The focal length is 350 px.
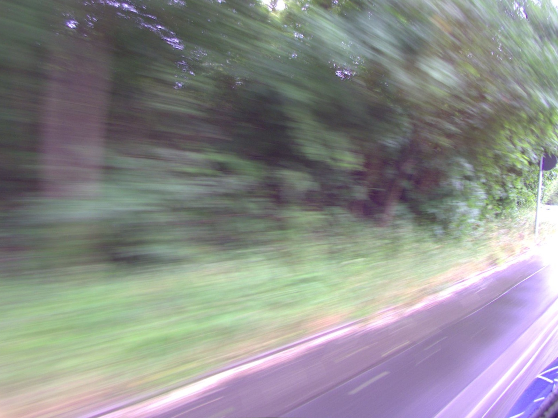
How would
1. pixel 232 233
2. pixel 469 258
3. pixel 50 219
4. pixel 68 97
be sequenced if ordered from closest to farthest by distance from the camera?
pixel 50 219
pixel 68 97
pixel 232 233
pixel 469 258

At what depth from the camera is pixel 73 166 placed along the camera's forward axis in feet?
11.3

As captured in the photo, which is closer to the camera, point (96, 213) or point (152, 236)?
point (96, 213)

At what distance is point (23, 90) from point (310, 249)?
13.0ft

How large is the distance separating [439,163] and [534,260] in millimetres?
3163

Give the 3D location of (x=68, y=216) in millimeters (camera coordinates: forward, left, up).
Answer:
(2641, 1629, -53)

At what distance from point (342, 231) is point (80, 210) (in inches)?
204

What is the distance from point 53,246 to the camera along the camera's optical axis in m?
3.25

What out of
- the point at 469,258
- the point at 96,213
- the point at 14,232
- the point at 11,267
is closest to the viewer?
the point at 96,213

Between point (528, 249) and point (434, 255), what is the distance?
5587 millimetres

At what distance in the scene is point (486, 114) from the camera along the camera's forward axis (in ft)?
26.8

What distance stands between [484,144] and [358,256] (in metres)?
4.71

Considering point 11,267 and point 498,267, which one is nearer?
point 11,267

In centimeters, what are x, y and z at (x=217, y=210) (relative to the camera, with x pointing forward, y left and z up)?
(582, 105, -2)

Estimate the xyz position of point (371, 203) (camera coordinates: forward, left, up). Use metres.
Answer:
(9.56, -2.53, 0.15)

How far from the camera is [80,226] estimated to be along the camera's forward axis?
3.17 m

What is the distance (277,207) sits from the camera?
7.67 meters

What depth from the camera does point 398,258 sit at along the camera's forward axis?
6216 mm

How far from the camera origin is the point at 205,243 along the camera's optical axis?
5500 millimetres

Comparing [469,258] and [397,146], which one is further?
[397,146]

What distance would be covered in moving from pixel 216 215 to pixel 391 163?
579 centimetres

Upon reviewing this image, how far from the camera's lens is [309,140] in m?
4.90

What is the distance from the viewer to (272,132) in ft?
21.8
